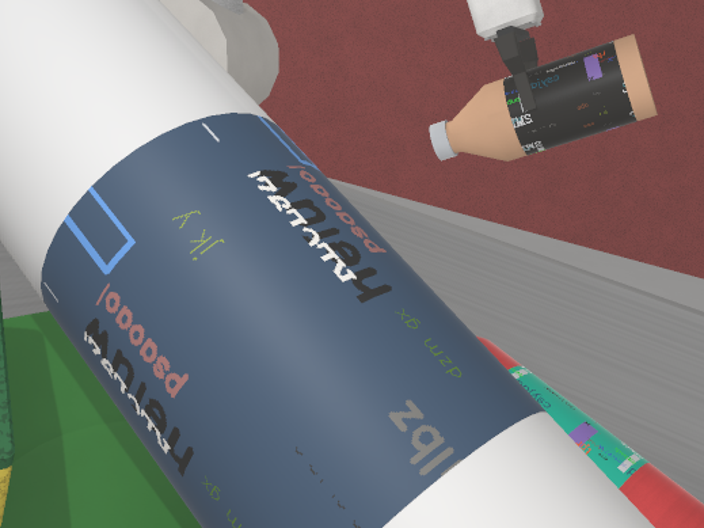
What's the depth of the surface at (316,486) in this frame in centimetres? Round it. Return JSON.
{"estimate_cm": 20}

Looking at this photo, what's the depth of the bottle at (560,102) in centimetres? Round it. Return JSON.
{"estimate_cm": 68}

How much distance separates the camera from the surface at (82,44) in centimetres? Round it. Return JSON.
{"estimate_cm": 26}

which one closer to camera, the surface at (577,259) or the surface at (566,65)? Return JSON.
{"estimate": "surface at (566,65)"}

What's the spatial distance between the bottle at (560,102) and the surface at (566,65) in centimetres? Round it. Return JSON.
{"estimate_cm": 3}

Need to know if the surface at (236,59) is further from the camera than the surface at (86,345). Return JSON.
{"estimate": true}

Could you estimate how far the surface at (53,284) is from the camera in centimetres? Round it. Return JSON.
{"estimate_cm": 25}

